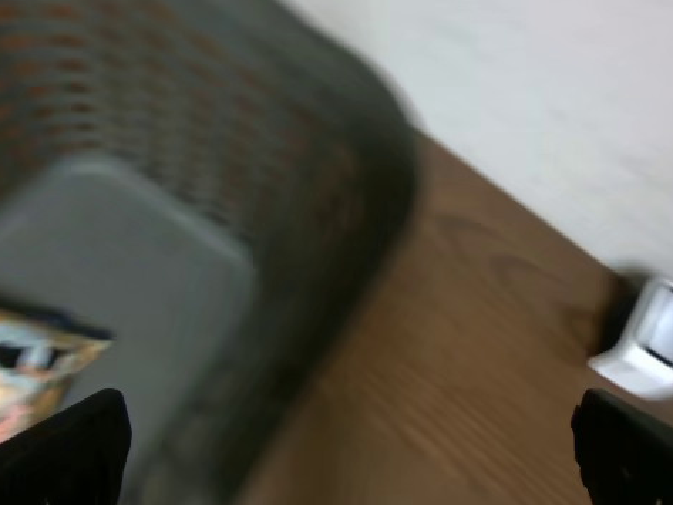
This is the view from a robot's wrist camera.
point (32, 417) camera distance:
13.0 inches
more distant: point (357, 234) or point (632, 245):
point (632, 245)
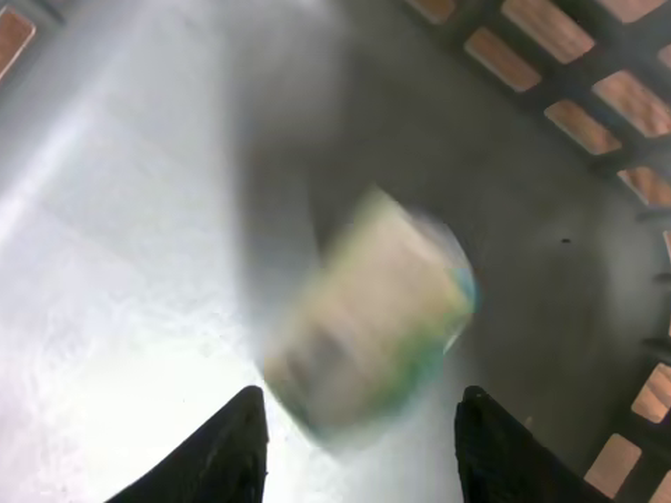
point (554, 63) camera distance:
5.2 inches
